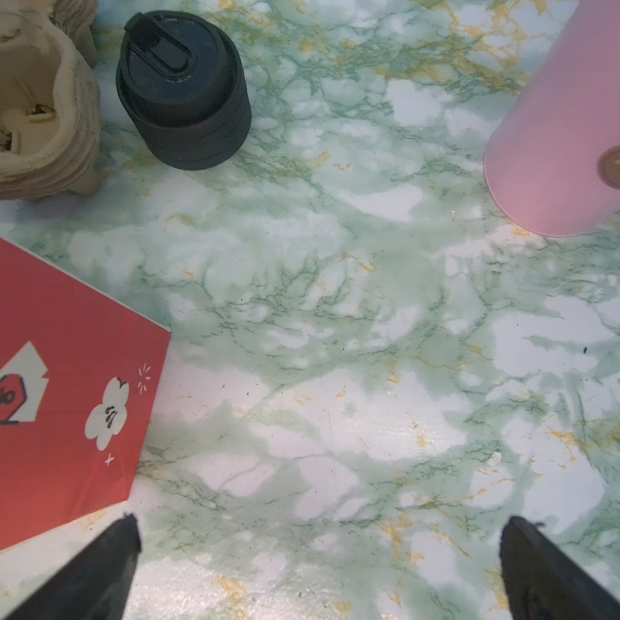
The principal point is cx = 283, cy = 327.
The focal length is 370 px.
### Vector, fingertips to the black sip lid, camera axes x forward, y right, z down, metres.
(0.154, -0.089, -0.200)

